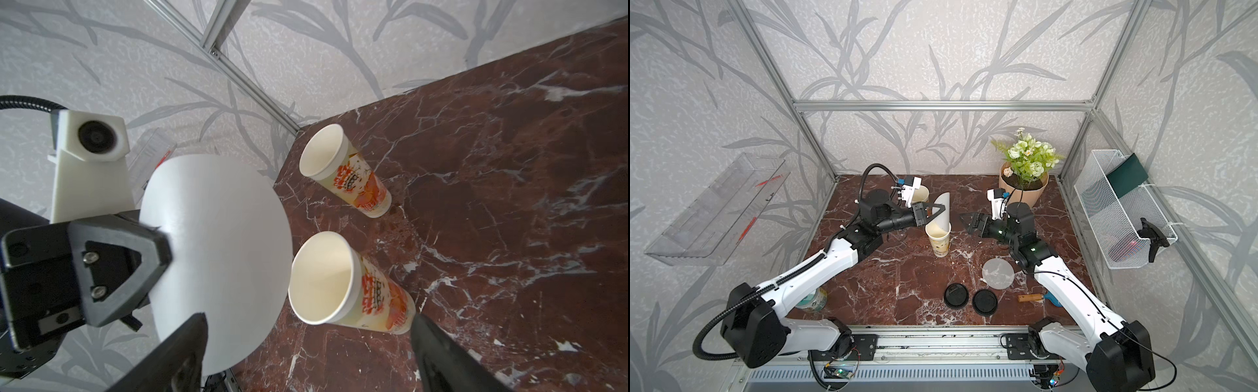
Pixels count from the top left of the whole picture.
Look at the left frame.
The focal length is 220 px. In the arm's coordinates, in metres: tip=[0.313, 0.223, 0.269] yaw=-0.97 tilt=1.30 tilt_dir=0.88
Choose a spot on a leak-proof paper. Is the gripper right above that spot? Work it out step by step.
Leak-proof paper: pixel (218, 254)
Going straight down, the gripper lands at: (479, 376)
Offset right in the picture ≈ -0.041 m
Offset up in the picture ≈ 0.034 m
Picture right, in the arm's axes = (cos(yaw), sin(yaw)) = (cos(-0.97), sin(-0.97)) = (0.565, -0.825)
Picture up, in the arm's axes = (-sin(yaw), cos(yaw)) = (0.825, 0.565)
Move = offset right · picture right + offset up · picture up = -0.041 · (0.565, -0.825) + 0.034 · (0.825, 0.565) = (0.005, 0.053) m
Target = tip + move = (0.313, 0.223) + (0.005, 0.053) = (0.318, 0.276) m
Length of the move = √(0.005² + 0.053²) = 0.053 m
Lined up (within 0.02 m)? 0.053 ≥ 0.02, so no
